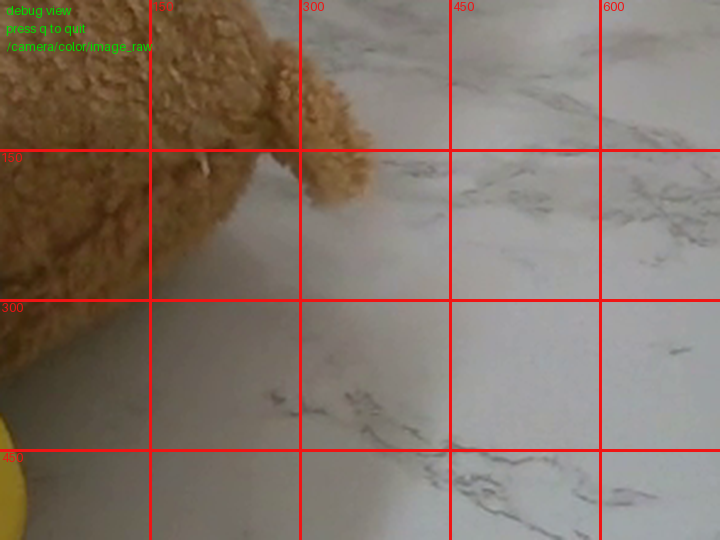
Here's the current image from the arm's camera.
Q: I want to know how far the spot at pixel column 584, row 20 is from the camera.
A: I'd say 404 millimeters.
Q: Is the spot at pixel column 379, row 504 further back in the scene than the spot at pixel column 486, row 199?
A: No
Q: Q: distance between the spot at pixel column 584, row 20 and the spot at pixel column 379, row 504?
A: Around 257 millimeters.
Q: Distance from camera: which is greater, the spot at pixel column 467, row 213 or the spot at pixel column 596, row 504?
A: The spot at pixel column 467, row 213 is the more distant one.
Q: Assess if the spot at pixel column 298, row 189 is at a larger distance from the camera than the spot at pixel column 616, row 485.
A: Yes
